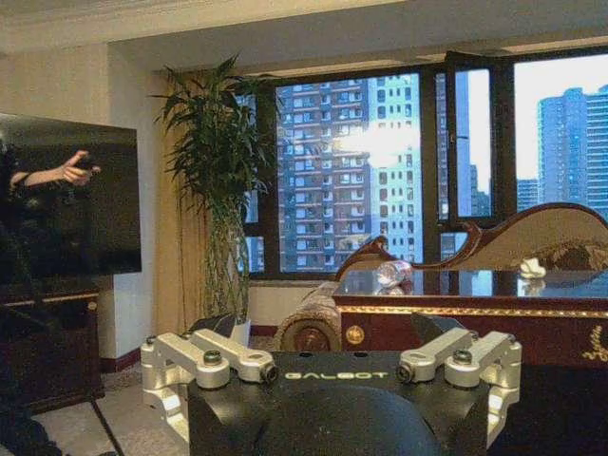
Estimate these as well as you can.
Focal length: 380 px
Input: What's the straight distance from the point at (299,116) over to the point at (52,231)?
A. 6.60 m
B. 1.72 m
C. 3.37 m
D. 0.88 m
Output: B
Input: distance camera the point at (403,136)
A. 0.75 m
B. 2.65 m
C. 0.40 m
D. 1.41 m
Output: B
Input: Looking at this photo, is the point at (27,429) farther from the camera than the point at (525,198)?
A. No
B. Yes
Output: A
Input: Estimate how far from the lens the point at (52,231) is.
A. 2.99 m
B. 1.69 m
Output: B
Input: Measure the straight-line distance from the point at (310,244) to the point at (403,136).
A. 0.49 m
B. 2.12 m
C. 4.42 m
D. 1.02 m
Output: D
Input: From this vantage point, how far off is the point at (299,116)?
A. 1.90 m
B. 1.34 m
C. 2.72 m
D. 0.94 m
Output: C
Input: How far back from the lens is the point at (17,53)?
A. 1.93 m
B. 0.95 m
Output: A
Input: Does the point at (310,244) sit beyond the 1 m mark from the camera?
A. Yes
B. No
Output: A
